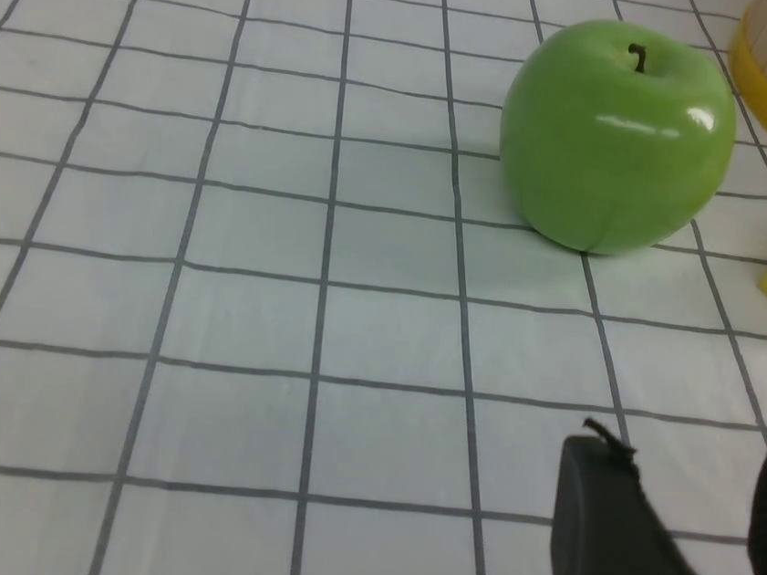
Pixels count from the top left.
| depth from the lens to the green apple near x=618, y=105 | 10.3 in |
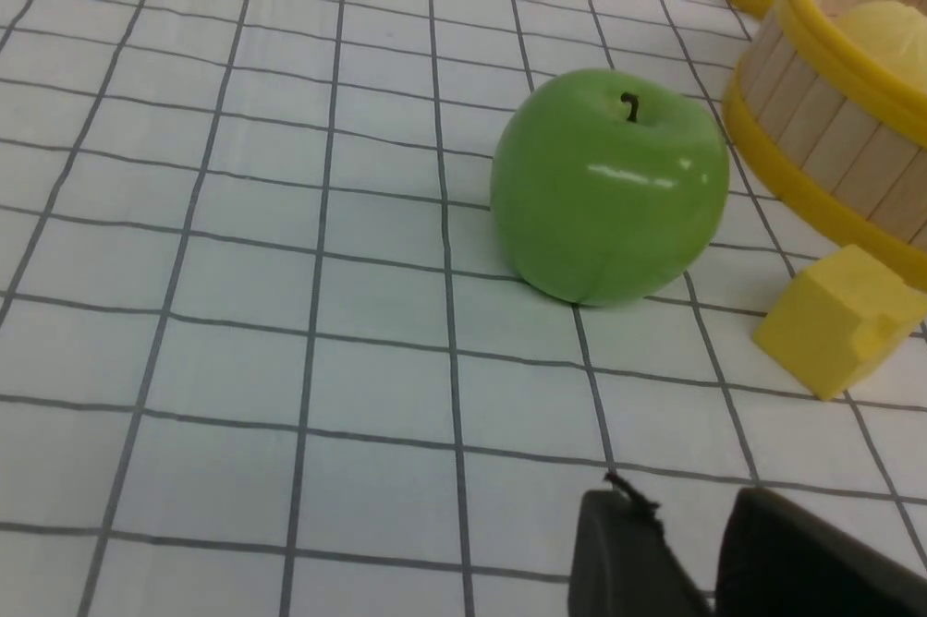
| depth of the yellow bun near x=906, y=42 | 14.7 in |
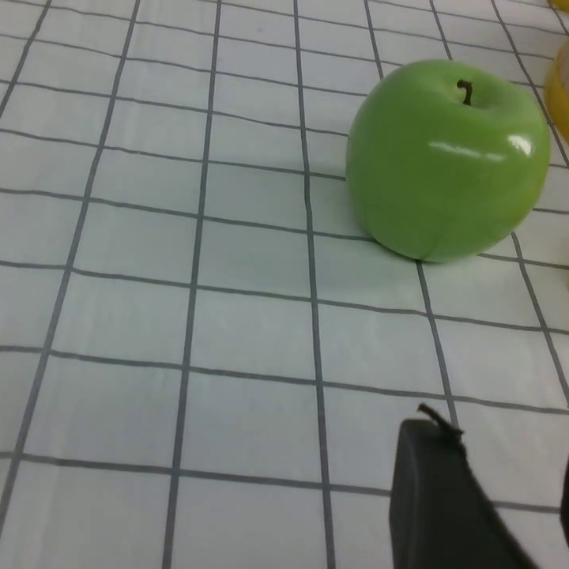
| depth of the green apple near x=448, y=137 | 10.3 in |
